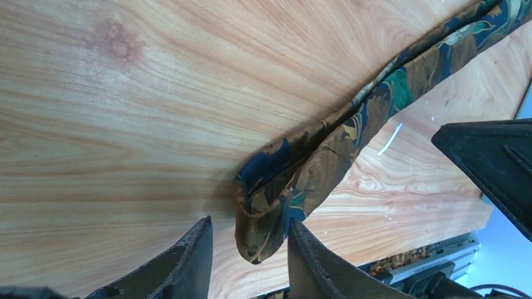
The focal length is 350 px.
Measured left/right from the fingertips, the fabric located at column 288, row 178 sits 0.018 m to the right.
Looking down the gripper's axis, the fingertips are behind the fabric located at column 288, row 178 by 0.027 m.
